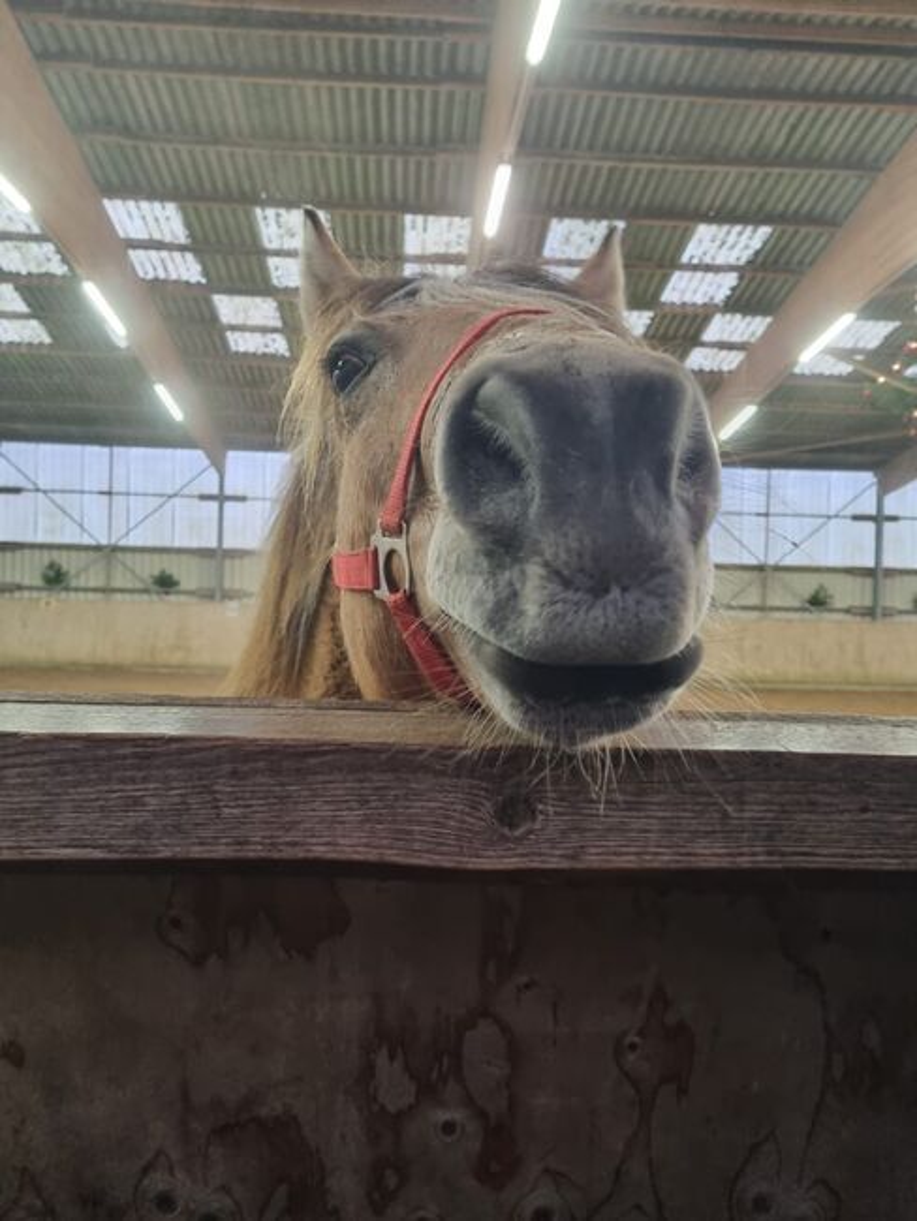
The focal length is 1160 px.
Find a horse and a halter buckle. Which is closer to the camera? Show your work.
Horse: pixel (487, 502), depth ≈ 87.8 cm
Halter buckle: pixel (384, 556), depth ≈ 113.2 cm
Comparison: 87.8 < 113.2
Closer: horse
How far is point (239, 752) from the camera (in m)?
0.816
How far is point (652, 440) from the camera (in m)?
0.845
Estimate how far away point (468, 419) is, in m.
0.890
